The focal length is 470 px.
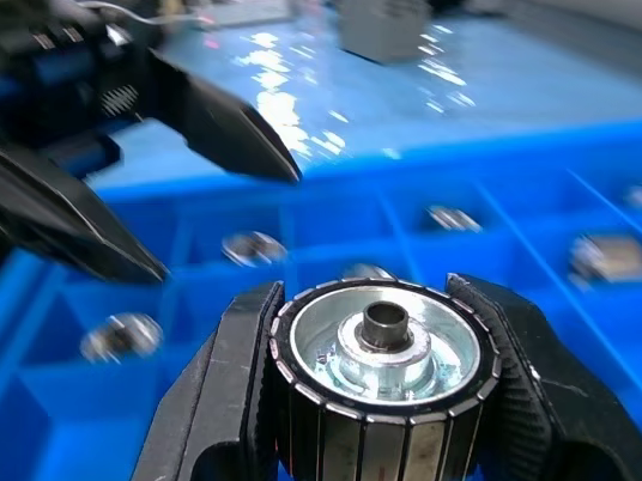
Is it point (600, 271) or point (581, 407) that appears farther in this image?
point (600, 271)

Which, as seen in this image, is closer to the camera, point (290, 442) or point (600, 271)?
point (290, 442)

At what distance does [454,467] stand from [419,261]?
5.93 inches

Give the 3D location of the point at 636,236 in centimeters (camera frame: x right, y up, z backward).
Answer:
(14.0, 0.2, -21.2)

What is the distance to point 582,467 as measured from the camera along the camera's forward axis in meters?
0.06

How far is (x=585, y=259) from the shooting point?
0.695 ft

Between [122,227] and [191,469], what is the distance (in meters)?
0.08

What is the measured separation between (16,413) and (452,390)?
16.4cm

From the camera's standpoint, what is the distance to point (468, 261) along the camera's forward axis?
220mm

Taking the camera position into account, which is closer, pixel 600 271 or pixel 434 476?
pixel 434 476

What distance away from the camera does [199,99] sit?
0.17 m

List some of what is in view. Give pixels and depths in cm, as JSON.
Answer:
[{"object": "metal roller", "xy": [380, 378], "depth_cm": 6.9}]

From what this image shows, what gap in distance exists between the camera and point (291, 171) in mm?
163

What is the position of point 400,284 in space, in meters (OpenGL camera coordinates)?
(0.015, -0.008, -0.089)

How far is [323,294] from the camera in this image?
0.09m

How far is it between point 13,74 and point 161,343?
104 millimetres

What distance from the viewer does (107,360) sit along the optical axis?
6.66 inches

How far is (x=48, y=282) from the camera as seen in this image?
205mm
